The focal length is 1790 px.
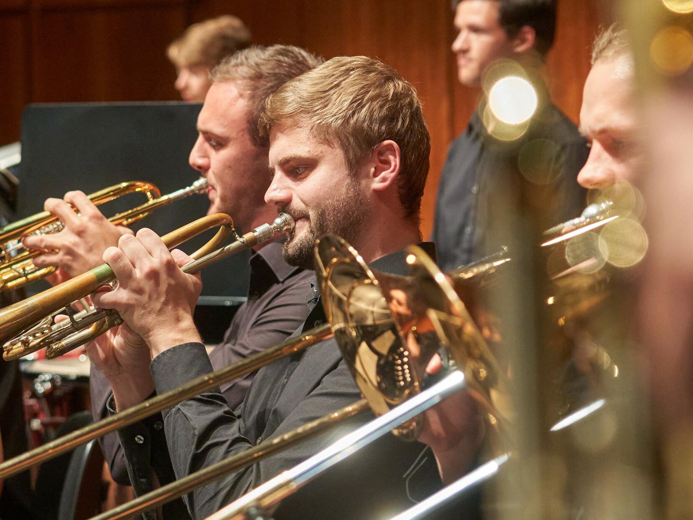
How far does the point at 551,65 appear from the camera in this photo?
7.91 meters

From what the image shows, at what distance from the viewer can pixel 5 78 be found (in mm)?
11147

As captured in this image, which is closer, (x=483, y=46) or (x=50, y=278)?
(x=50, y=278)

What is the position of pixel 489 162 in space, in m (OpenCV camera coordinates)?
(0.08, -0.05, 0.99)

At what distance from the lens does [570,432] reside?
2.57ft

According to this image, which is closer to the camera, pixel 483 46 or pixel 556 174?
pixel 556 174

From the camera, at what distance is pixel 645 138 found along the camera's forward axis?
1.77ft

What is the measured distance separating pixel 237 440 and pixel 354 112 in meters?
0.79

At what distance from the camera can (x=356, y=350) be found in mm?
2298

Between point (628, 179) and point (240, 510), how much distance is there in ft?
5.17

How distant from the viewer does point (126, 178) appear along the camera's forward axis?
5679 mm

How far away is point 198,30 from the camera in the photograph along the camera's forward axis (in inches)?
290

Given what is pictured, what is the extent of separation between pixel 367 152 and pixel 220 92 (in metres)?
1.06

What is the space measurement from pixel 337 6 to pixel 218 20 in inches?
77.0

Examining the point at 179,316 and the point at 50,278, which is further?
the point at 50,278

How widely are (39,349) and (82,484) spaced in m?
0.66

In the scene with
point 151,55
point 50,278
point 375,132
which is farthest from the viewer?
point 151,55

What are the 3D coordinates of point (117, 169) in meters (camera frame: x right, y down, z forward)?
(-0.73, -0.29, 5.70)

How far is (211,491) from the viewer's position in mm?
2934

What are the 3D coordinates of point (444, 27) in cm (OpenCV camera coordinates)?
(48, -113, 873)

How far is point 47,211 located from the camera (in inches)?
169

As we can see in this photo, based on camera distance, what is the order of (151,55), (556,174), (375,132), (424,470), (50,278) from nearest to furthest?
(556,174) < (424,470) < (375,132) < (50,278) < (151,55)

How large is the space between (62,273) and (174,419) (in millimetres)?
1394
